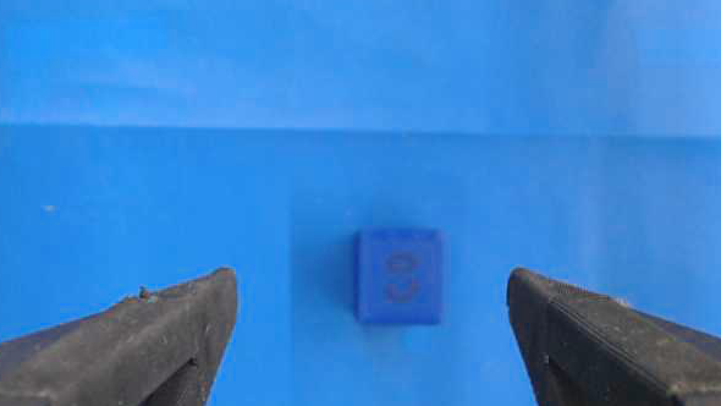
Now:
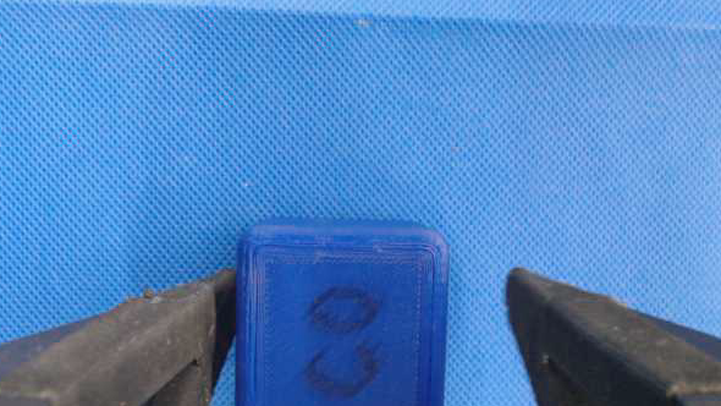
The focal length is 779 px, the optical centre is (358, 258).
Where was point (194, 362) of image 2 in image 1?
on the gripper
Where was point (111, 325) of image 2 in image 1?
on the gripper
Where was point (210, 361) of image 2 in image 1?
on the gripper
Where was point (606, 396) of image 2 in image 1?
on the gripper
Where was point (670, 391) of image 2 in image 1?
on the gripper
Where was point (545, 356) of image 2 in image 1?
on the gripper
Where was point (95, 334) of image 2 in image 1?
on the gripper
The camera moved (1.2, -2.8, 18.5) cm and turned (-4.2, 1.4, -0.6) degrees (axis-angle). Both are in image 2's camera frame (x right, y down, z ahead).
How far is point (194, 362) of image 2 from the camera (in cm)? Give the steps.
Match in image 1: it moves with the camera, so can't triangulate
Estimated depth ~ 14.4 cm
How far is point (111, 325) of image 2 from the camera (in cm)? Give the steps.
Match in image 1: it moves with the camera, so can't triangulate
Estimated depth ~ 12.2 cm
